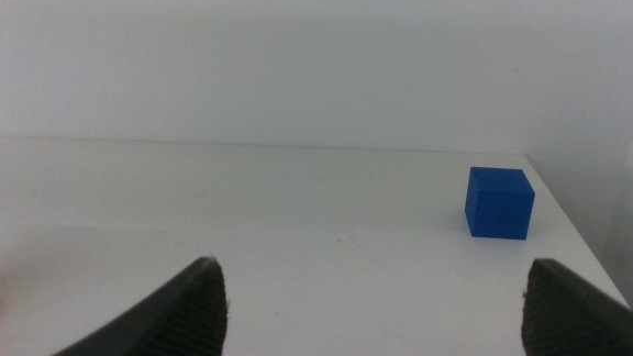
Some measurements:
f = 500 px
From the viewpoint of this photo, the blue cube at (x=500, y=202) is 0.467 m away.
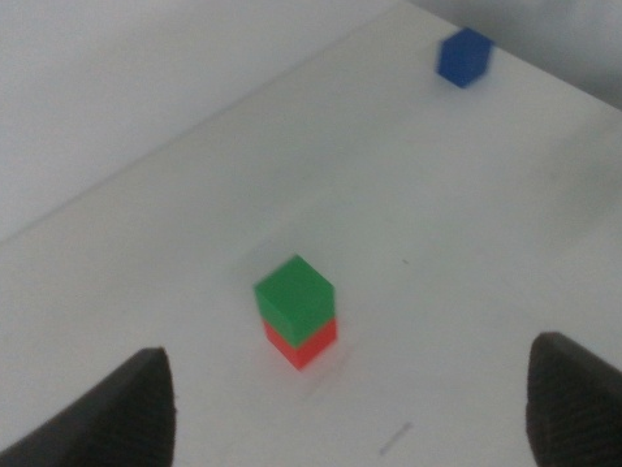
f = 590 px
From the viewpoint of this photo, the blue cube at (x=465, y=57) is 0.762 m away.
